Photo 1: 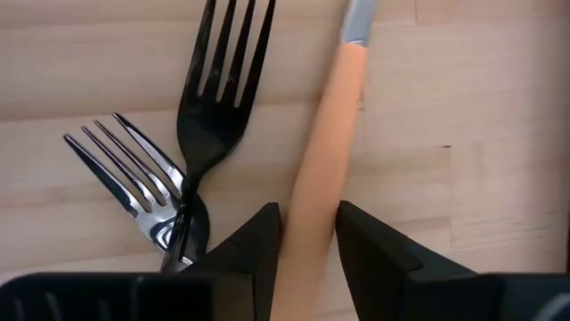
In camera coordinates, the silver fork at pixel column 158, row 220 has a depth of 0.10 meters.
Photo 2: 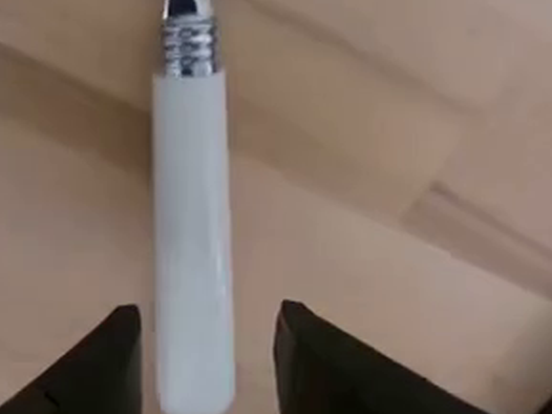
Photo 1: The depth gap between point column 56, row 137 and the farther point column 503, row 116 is 0.02 meters.
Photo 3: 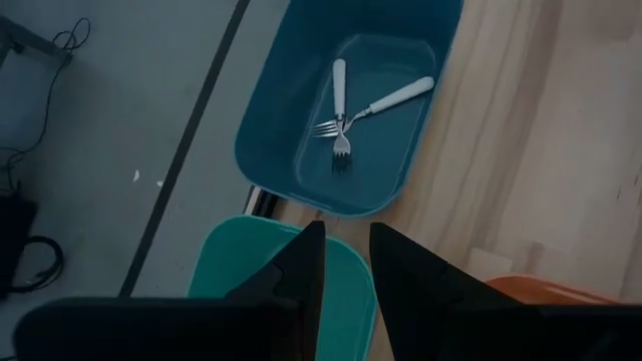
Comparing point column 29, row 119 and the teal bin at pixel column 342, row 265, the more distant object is point column 29, row 119.
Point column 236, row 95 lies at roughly 1.59 meters from the camera.
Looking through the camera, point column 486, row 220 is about 0.36 meters away.
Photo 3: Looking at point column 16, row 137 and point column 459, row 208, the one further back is point column 16, row 137.
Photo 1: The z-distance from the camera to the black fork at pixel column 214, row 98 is 0.10 meters.
